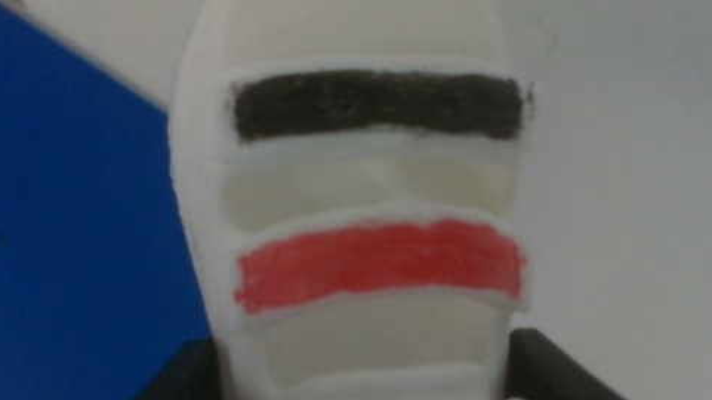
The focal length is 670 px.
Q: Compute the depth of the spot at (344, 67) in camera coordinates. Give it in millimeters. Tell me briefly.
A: The camera is separated from the spot at (344, 67) by 95 mm.
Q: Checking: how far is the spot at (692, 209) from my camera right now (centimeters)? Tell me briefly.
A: Seen from the camera, the spot at (692, 209) lies at a depth of 25.8 cm.
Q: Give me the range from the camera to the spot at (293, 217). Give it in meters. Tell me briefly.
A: In this image, the depth of the spot at (293, 217) is roughly 0.096 m.
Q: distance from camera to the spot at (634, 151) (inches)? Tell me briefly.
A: The spot at (634, 151) appears at a camera distance of 9.7 in.
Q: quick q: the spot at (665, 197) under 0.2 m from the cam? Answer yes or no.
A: No
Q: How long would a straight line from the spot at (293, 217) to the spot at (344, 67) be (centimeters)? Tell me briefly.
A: The spot at (293, 217) and the spot at (344, 67) are 2.2 cm apart.
